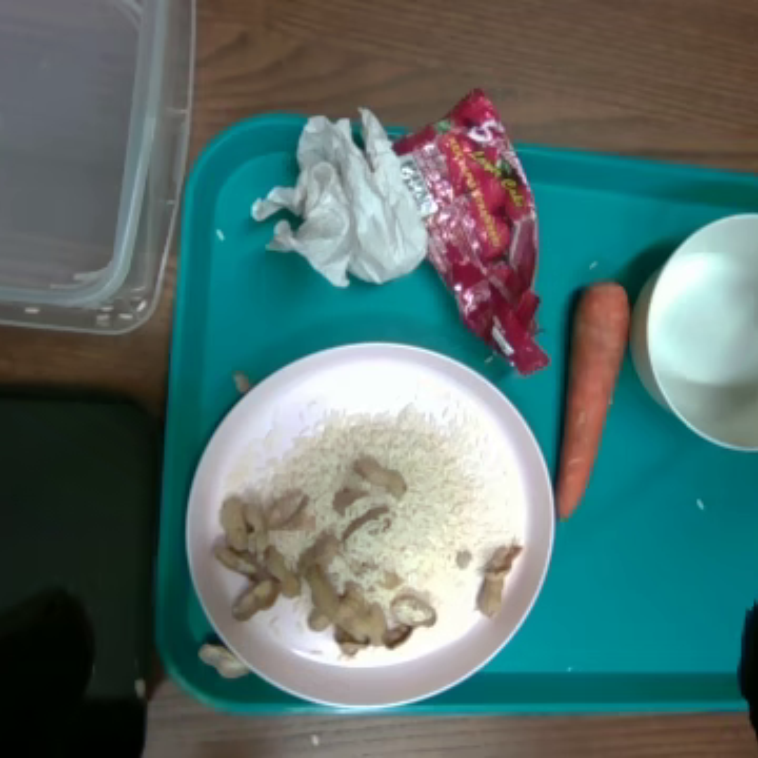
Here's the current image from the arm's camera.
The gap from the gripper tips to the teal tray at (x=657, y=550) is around 33.4 cm.
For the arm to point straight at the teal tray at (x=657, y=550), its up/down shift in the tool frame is 18.8 cm down.
